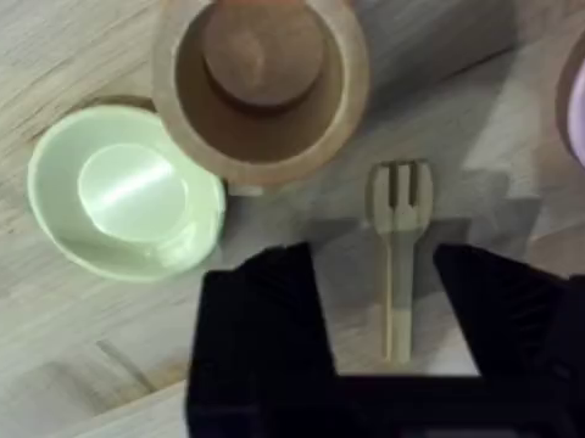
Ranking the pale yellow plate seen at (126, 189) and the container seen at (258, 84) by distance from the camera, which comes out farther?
The farther one is the pale yellow plate.
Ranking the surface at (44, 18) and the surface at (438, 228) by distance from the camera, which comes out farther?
The farther one is the surface at (438, 228).
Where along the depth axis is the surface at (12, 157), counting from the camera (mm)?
About 179 mm from the camera.
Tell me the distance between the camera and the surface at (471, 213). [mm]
203 mm.
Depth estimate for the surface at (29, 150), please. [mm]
Roughly 178 mm.
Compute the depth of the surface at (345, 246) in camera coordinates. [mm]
Somewhere near 208 mm.
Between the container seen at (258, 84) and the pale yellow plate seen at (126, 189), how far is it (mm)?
Around 72 mm, point to point.
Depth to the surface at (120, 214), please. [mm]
The surface at (120, 214) sits about 190 mm away.
